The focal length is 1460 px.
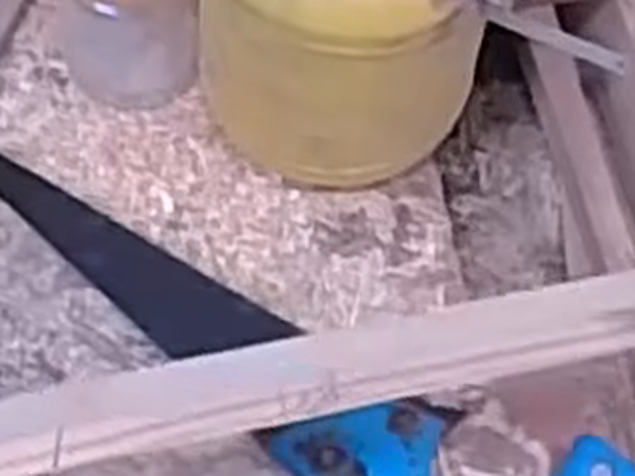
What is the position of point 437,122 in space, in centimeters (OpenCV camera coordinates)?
(6.5, -6.3, 79.2)

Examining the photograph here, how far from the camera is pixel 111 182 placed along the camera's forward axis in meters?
0.835

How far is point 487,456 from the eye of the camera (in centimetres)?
76.6

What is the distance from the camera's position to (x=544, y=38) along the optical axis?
90.5 centimetres

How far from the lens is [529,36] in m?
0.891

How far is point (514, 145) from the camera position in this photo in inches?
40.82

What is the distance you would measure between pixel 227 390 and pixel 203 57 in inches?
16.87

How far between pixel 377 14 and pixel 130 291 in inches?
8.85

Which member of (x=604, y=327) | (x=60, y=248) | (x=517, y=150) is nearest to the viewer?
(x=604, y=327)

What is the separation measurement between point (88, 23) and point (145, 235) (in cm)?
12.3

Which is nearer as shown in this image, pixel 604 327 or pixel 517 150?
pixel 604 327

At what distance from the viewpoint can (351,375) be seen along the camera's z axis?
418 mm

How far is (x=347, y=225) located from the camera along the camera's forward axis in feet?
2.734

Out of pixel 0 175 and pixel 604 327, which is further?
pixel 0 175

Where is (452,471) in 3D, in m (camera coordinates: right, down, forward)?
(0.070, 0.121, 0.765)

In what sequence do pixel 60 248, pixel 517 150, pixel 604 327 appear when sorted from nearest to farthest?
1. pixel 604 327
2. pixel 60 248
3. pixel 517 150

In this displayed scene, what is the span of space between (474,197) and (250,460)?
31.2 centimetres

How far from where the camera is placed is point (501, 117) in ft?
3.423

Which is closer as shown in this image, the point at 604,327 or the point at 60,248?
the point at 604,327

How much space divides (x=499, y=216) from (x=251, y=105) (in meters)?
0.276

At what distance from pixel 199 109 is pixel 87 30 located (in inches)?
3.13

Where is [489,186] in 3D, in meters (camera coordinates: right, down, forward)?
(0.119, -0.036, 1.005)

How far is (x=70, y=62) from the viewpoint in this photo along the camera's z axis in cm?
85.4
